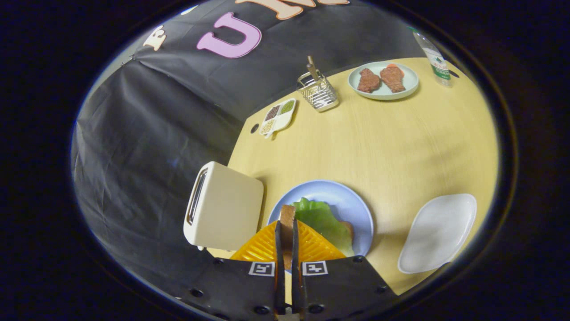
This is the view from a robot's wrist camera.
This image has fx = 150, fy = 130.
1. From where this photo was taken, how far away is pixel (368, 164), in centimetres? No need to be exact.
23 cm
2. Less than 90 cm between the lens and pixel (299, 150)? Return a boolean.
true
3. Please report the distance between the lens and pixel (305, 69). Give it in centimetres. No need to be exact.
53 cm
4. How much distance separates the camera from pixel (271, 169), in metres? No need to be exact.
0.41 m
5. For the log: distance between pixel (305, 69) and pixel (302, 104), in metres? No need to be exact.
0.26 m
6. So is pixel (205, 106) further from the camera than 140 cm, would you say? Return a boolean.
false
